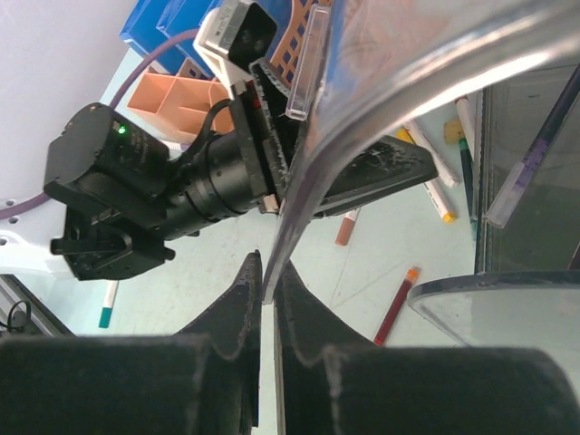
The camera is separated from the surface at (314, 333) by 77 millimetres.
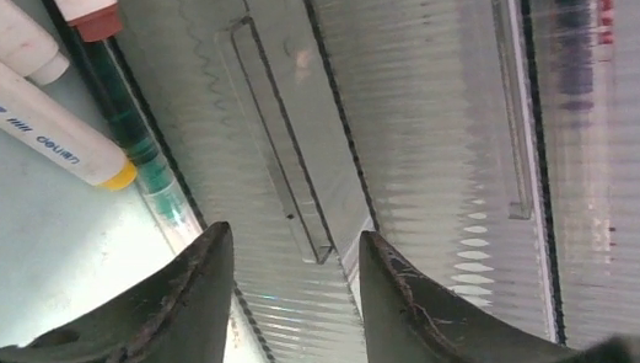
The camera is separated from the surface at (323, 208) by 157 millimetres.
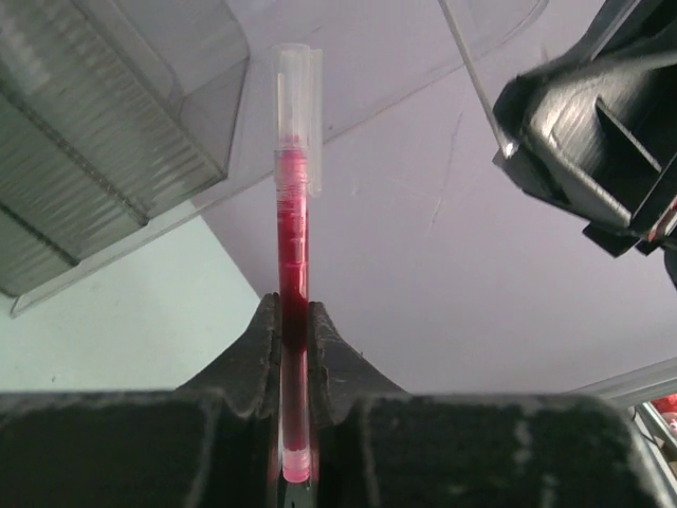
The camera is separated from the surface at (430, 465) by 31 millimetres.
